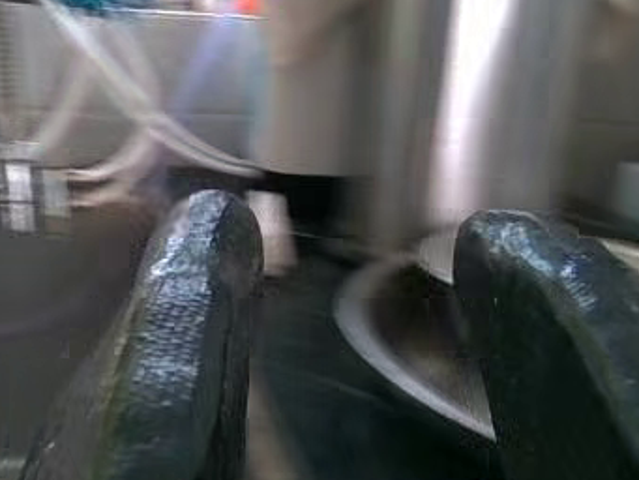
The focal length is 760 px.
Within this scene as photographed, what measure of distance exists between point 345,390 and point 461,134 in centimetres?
16.6

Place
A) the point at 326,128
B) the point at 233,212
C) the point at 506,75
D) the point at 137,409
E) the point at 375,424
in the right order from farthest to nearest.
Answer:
the point at 326,128, the point at 506,75, the point at 375,424, the point at 233,212, the point at 137,409

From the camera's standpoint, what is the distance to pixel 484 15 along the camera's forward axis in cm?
37.6

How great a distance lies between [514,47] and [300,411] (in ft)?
0.718

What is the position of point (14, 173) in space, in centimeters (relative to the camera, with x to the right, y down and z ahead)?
(-17.0, -3.7, 40.3)

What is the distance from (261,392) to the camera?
28.3 cm

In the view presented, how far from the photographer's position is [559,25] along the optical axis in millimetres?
385

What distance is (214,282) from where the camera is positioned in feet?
0.242

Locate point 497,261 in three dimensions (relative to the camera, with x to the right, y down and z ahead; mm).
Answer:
(20, 2, 89)

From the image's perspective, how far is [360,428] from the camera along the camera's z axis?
262 mm

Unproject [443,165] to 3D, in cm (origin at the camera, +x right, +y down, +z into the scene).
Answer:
(6.3, -3.9, 39.7)

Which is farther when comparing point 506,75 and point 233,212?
point 506,75

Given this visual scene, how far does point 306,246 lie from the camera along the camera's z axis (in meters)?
0.446

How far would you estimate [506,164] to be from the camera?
40.0 centimetres

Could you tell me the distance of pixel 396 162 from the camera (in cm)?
40.5

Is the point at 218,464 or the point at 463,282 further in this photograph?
the point at 463,282

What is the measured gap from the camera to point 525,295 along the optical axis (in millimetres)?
82

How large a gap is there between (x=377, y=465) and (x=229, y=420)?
18.6 cm

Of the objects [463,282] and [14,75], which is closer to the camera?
[463,282]

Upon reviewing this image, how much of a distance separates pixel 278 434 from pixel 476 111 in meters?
0.207

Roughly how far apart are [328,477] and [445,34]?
0.767ft

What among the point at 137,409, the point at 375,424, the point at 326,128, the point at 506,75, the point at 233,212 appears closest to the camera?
the point at 137,409
